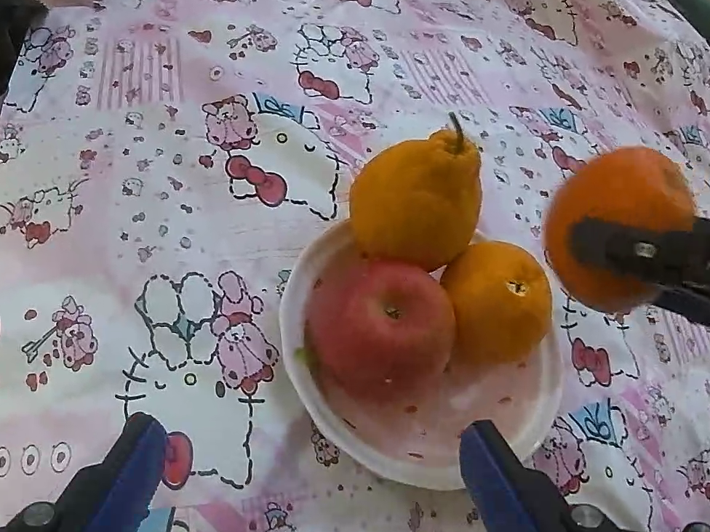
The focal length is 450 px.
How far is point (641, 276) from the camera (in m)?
0.133
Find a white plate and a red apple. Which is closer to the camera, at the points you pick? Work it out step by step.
White plate: pixel (407, 444), depth ≈ 25.6 cm
Red apple: pixel (379, 329), depth ≈ 22.8 cm
Comparison: 22.8 < 25.6
Closer to the camera: red apple
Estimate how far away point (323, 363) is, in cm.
25.3
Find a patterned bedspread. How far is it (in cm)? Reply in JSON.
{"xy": [189, 126], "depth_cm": 34.5}
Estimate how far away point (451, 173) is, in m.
0.228
